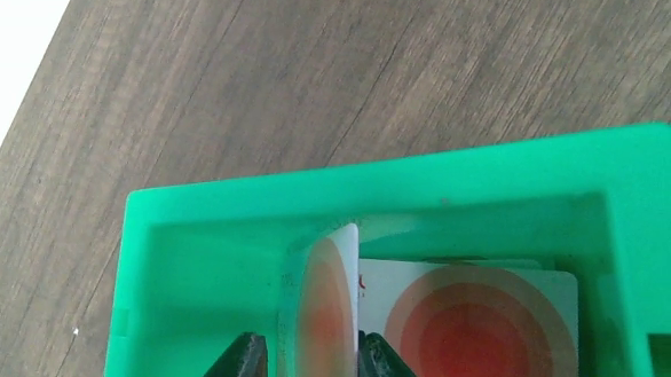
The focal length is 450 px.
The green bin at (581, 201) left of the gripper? Nope
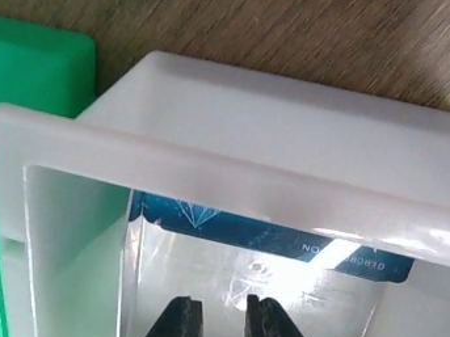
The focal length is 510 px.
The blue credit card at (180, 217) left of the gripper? Yep
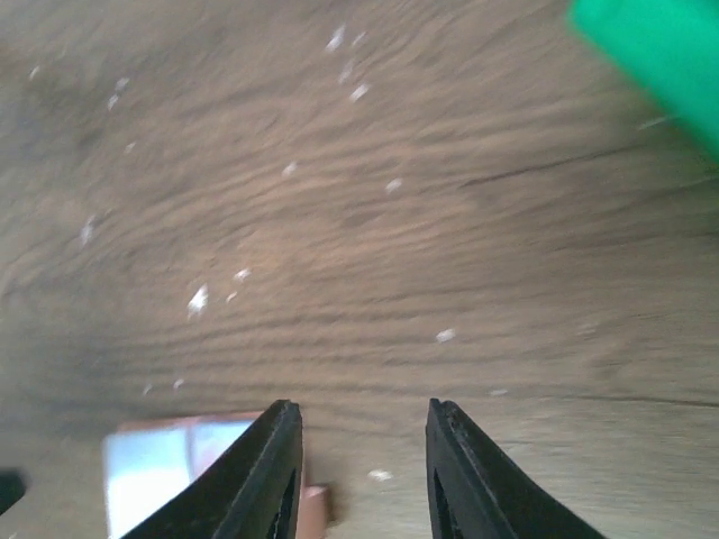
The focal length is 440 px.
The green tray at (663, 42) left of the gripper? Nope
